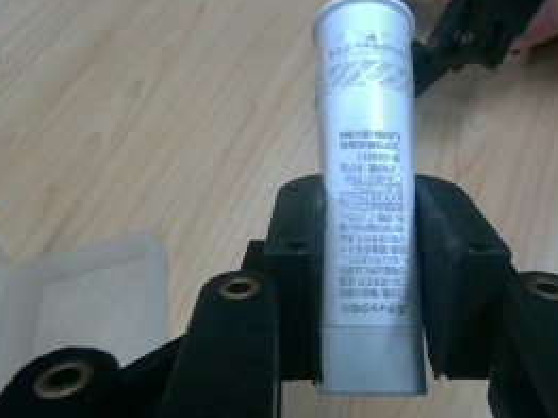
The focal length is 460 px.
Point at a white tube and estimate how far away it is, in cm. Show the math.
Position in the image: (367, 178)
Edges: (325, 194), (414, 192)
Size in the image = √((414 − 325)² + (194 − 192)²) = 89 px
Physical size ≈ 1.9 cm
Distance = focal length × physical size / size in the image = 460 × 1.9 / 89 = 9.8 cm
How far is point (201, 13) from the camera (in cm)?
34.2
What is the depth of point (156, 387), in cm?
6.8
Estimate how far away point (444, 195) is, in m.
0.095
